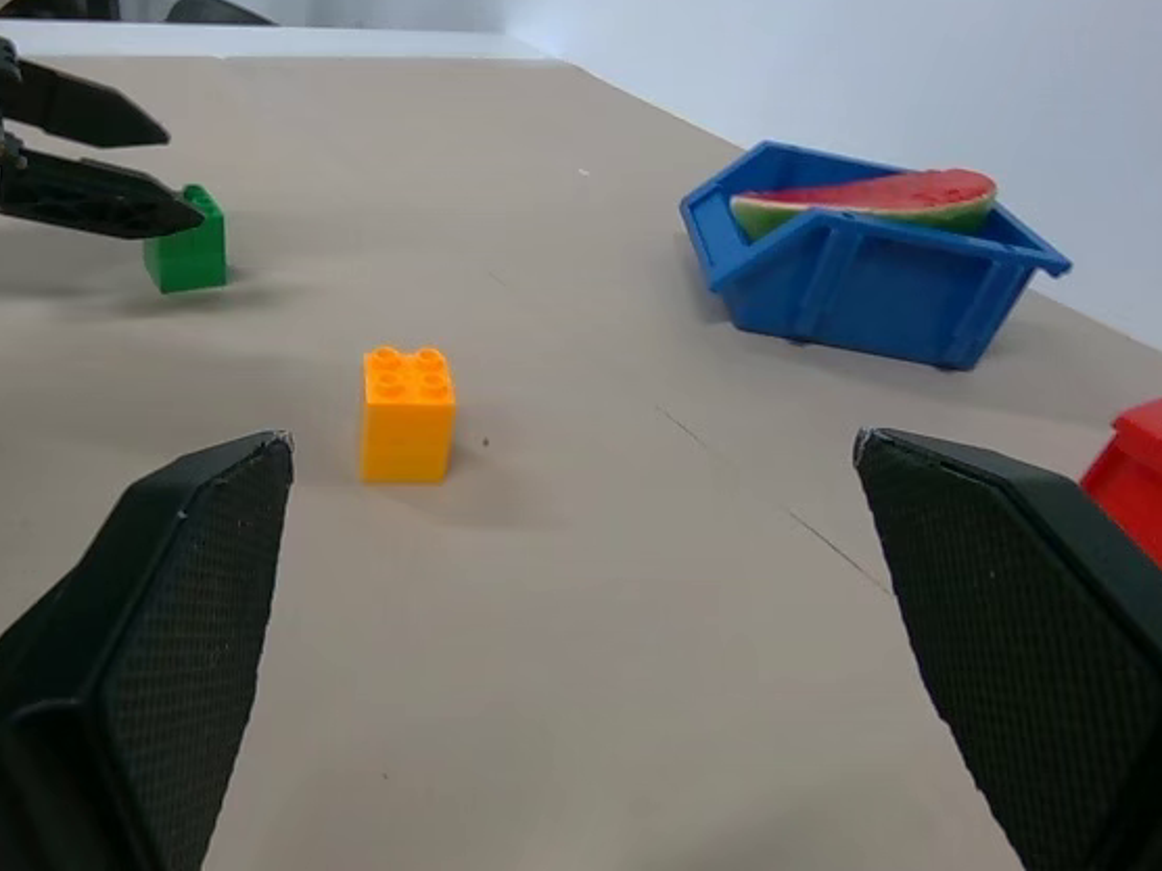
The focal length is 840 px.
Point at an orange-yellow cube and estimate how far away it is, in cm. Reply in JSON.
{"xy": [408, 412], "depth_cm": 28.4}
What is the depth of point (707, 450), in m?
0.357
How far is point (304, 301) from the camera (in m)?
0.392
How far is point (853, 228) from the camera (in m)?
0.419
